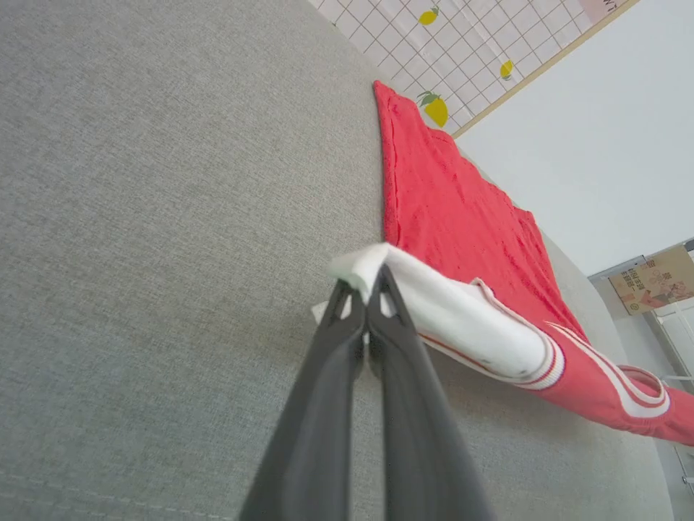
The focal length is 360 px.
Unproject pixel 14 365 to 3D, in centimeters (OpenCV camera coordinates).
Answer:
(-12.3, 3.9, 12.8)

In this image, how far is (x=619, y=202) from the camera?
1336mm

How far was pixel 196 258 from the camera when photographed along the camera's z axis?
0.18 metres

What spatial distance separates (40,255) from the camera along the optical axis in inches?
5.55

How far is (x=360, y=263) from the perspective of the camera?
0.294 feet

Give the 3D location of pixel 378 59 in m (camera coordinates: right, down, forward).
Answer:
(0.082, -0.515, 0.878)

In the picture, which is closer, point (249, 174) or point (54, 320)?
point (54, 320)

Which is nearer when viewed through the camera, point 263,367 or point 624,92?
point 263,367

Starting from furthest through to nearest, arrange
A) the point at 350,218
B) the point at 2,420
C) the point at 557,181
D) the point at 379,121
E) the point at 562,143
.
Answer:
the point at 557,181
the point at 562,143
the point at 379,121
the point at 350,218
the point at 2,420

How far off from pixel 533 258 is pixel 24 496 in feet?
1.65

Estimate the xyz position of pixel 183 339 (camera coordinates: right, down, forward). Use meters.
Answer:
(-0.076, 0.036, 0.166)

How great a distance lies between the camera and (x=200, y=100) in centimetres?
21.3

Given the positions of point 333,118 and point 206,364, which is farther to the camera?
point 333,118

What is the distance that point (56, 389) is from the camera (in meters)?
0.13

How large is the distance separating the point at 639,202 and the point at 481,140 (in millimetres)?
712

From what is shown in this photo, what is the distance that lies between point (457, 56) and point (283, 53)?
2.400ft

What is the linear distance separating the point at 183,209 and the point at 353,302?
13.4cm

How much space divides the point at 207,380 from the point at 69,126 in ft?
0.45

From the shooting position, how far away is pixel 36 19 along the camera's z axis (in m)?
0.17

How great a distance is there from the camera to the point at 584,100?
1.05 m

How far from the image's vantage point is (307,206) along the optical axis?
23.5cm

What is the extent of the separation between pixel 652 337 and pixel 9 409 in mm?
3845

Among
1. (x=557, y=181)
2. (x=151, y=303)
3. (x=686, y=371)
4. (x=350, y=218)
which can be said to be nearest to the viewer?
(x=151, y=303)
